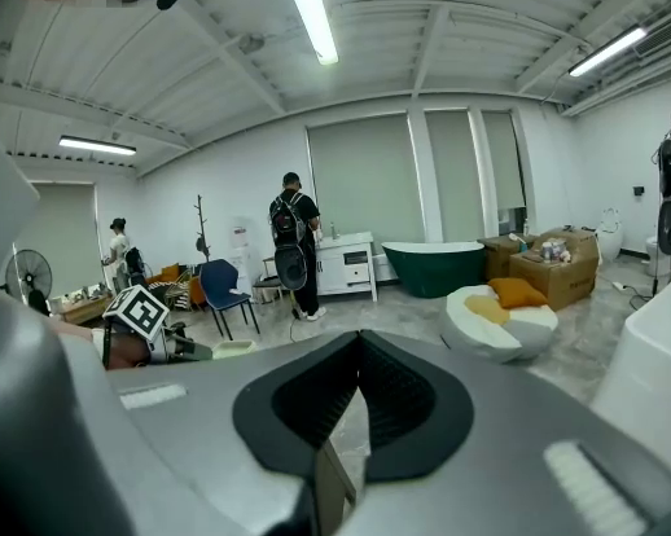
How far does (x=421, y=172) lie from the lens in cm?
228.8

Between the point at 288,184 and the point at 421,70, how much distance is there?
204.4cm

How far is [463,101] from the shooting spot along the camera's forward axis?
188.1 cm

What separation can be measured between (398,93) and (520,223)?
2824mm

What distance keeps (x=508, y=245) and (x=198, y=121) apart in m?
4.440

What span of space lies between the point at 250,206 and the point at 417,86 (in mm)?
2940

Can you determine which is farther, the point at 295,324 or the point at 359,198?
the point at 359,198

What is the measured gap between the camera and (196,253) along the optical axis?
3.229 metres

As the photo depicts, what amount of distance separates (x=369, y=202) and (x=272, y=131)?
6.124 feet

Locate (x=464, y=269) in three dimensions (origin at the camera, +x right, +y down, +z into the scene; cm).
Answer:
(143.8, 6.3, 194.0)

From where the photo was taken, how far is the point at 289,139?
2.496m

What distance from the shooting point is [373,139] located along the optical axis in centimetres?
238.9

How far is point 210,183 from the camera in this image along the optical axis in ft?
9.336

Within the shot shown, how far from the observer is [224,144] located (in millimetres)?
2646

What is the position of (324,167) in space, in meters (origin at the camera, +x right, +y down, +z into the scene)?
(-0.184, -1.453, 2.619)

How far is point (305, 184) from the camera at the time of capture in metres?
2.629

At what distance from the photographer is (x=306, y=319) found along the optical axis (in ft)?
7.307

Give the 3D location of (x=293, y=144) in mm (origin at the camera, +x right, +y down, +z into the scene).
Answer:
(-659, -1786, 2507)

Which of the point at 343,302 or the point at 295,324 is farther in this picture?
the point at 343,302

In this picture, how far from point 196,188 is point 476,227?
464.4 centimetres
